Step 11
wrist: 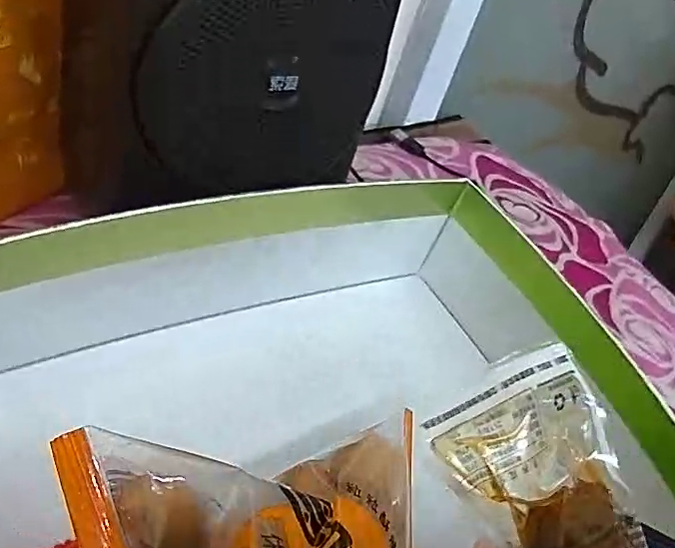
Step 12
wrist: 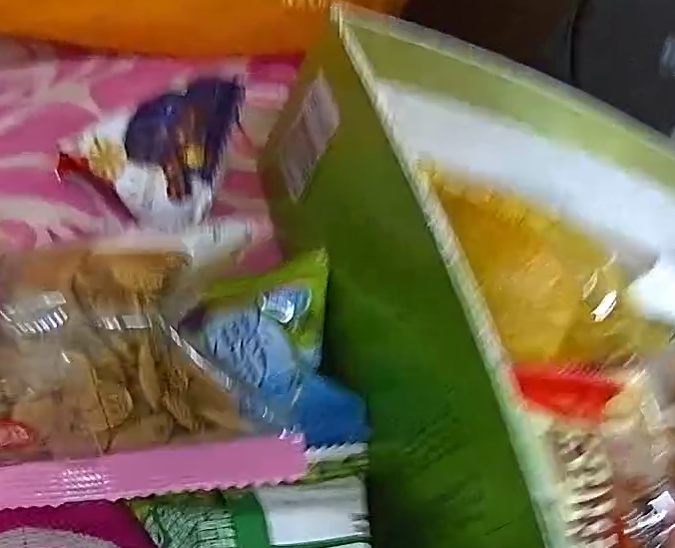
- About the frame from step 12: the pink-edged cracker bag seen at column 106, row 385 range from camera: 4.3 inches
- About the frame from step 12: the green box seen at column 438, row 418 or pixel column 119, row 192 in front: The green box seen at column 438, row 418
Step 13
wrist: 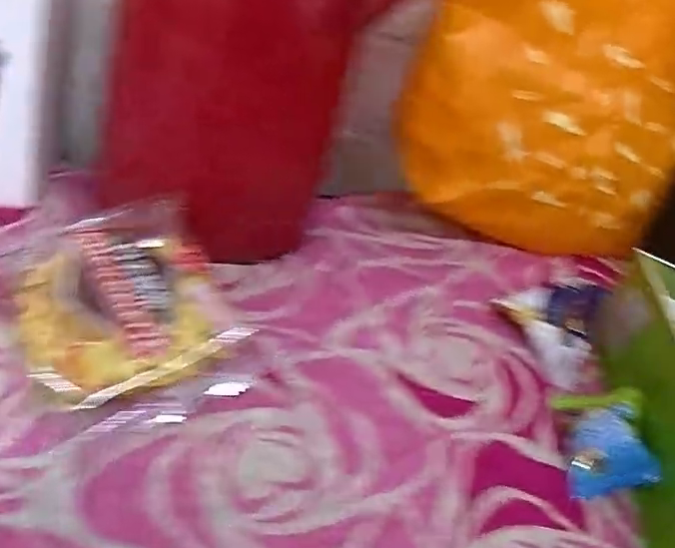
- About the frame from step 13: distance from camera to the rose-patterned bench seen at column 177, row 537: 7.5 inches
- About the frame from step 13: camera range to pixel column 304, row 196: 13.7 inches
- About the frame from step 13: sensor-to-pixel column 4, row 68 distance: 10.9 inches
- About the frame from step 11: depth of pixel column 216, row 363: 10.1 inches
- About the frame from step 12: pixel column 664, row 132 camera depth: 11.6 inches
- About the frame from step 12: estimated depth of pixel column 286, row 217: 7.8 inches
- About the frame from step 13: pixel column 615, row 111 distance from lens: 14.4 inches
